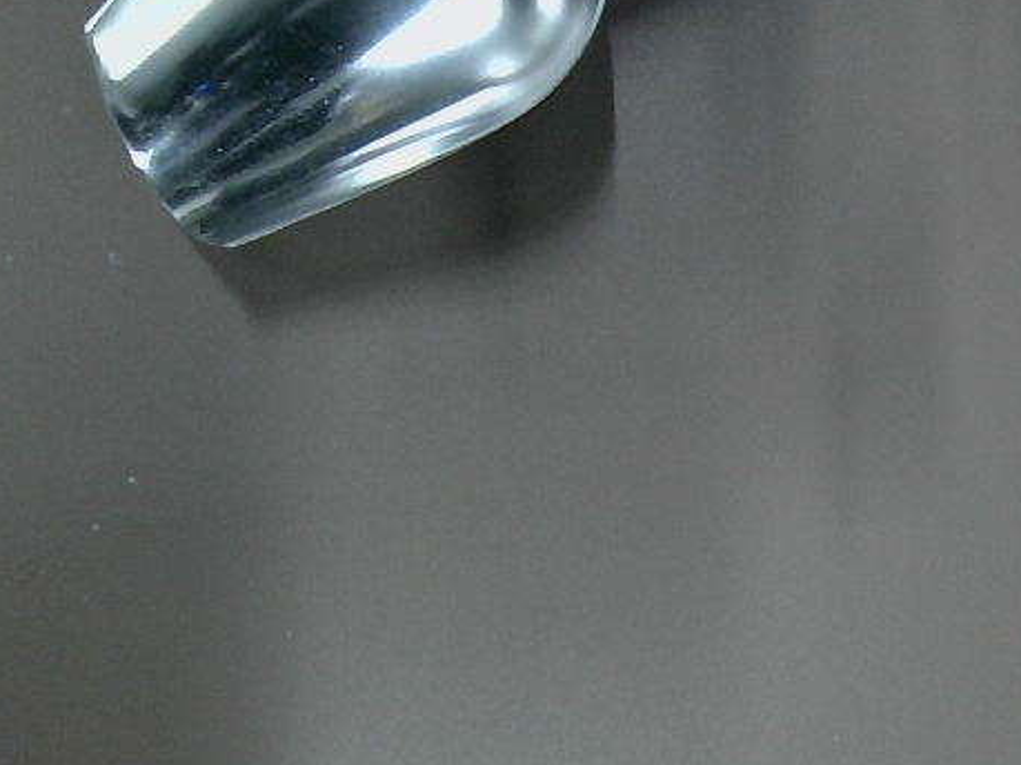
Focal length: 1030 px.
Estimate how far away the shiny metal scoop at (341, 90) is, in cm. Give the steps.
True span ≈ 12.3 cm
Edges: (103, 90), (550, 90)
Span in pixels = 550 - 103 = 447 px
Depth = focal length · true span / span in pixels = 1030 · 12.3 / 447 = 28.3 cm
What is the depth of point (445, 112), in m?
0.27
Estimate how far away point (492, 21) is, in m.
0.27
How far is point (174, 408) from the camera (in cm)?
29.5
